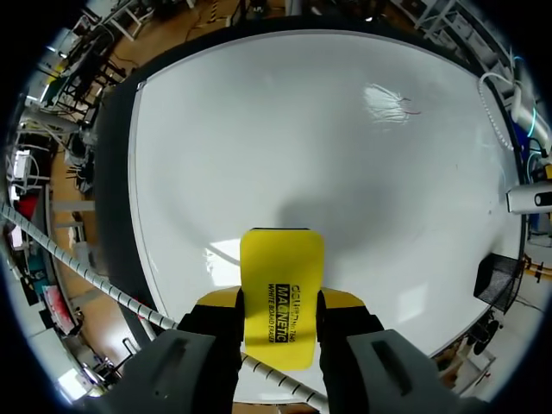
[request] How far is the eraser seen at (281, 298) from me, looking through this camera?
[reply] approx. 9.3 cm
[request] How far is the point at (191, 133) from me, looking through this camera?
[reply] approx. 17.7 cm
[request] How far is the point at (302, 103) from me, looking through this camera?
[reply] approx. 17.0 cm
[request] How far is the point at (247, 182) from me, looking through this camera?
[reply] approx. 17.5 cm
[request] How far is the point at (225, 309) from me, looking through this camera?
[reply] approx. 7.4 cm
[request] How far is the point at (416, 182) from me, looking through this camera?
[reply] approx. 16.5 cm
